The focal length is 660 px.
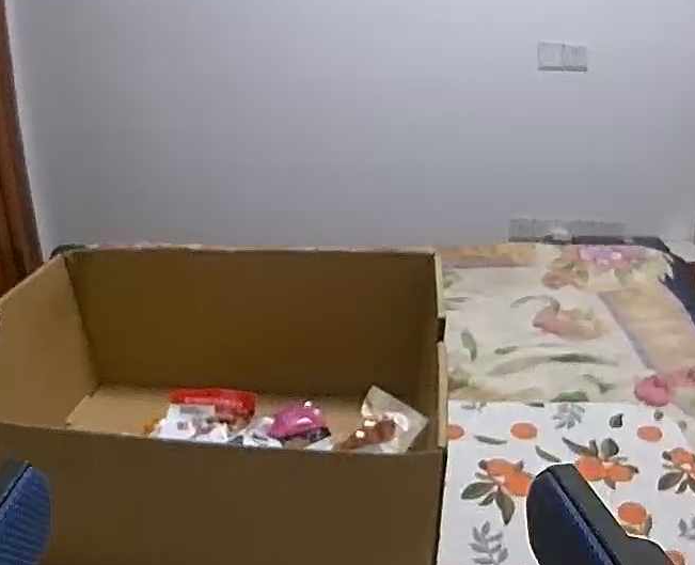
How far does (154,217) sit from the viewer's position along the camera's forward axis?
2370 mm

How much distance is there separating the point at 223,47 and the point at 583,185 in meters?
1.329

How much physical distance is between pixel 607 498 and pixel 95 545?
1.063 ft

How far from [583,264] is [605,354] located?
1.324 feet

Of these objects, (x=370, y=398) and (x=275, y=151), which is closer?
(x=370, y=398)

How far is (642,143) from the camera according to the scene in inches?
83.37

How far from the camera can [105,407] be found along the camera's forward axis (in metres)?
0.516

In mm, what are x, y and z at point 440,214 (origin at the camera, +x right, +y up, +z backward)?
(327, 238, -2287)

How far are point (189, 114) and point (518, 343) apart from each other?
151.6 centimetres

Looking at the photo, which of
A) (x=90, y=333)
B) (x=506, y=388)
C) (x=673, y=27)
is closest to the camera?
(x=90, y=333)

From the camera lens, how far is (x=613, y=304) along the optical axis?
1.287 metres

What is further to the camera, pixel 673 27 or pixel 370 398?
pixel 673 27

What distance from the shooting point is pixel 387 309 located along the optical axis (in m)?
0.499

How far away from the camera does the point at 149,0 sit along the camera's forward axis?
2.047m

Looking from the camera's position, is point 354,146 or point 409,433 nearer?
point 409,433

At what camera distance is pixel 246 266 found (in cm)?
50.0

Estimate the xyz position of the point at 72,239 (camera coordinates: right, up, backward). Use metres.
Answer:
(-1.083, 0.171, -2.435)

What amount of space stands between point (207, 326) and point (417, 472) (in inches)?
11.46

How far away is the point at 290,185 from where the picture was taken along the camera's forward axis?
2.285 metres

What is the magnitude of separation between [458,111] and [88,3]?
4.442 ft

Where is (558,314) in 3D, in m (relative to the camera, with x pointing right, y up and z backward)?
(0.425, -0.063, -1.274)

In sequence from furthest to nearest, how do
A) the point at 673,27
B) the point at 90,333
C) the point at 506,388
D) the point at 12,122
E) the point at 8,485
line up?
1. the point at 12,122
2. the point at 673,27
3. the point at 506,388
4. the point at 90,333
5. the point at 8,485

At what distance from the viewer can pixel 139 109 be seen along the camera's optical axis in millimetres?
2208
